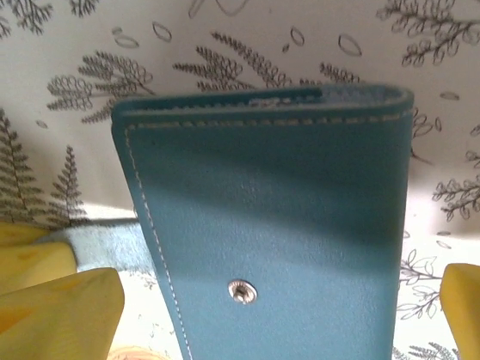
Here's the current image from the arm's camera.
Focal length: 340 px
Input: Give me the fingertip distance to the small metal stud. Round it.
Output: 1 cm
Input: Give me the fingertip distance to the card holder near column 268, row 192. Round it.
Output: 3 cm
